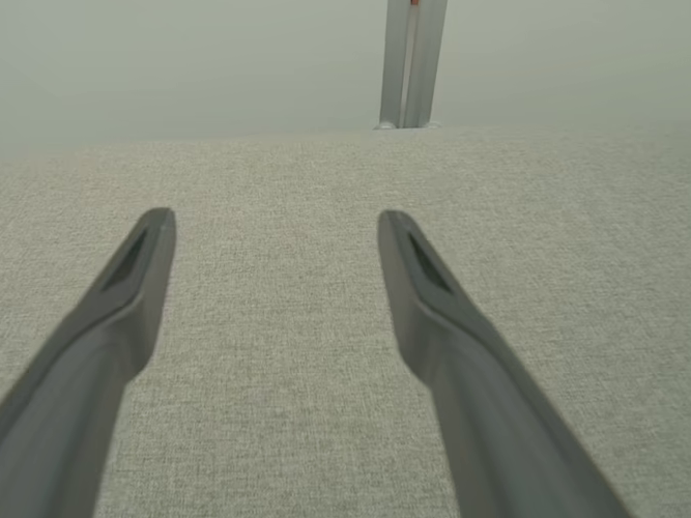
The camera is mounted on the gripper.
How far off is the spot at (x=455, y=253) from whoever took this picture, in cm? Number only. 31.1
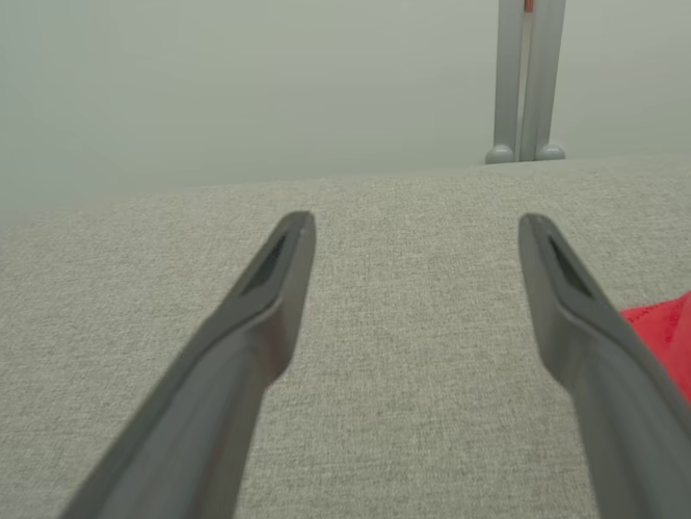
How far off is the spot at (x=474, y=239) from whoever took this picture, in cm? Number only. 28.7
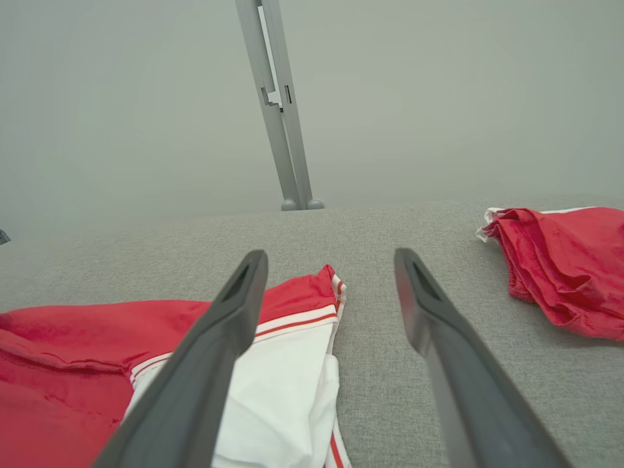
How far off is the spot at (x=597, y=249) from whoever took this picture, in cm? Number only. 24.7
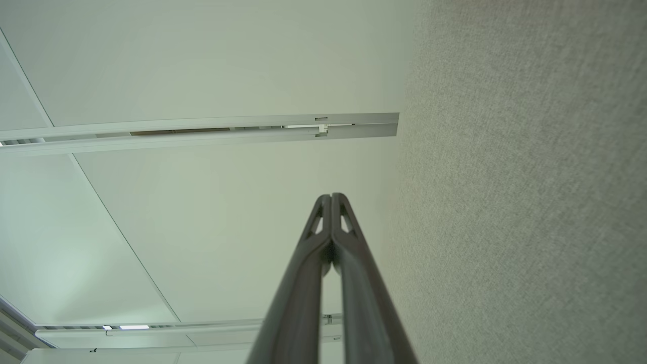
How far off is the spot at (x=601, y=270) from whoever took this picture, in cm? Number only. 11.3
